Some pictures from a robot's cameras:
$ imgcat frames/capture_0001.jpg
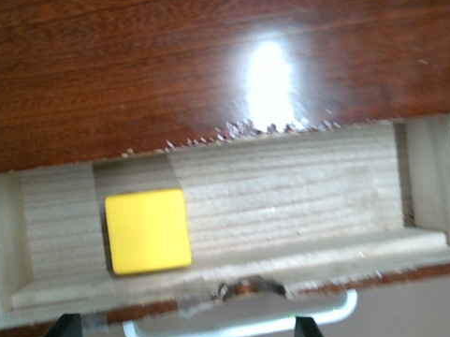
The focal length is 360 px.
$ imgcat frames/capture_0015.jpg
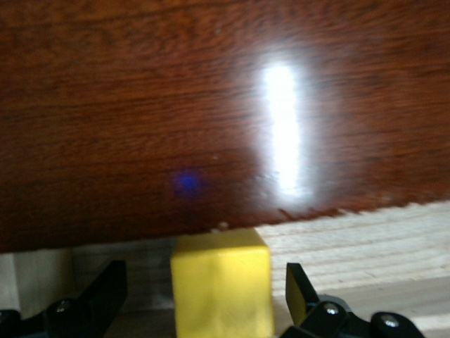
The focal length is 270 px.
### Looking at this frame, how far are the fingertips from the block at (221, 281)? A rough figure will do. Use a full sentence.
The block at (221, 281) lies roughly 3 cm from the fingertips.

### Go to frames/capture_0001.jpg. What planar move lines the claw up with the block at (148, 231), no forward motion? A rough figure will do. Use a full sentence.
Before approaching the block at (148, 231), the arm must first move 3 cm to the left and 3 cm up.

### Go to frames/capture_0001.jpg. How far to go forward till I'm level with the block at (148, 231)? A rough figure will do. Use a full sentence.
The remaining forward travel before the fingers are even with the block at (148, 231) is 6 cm.

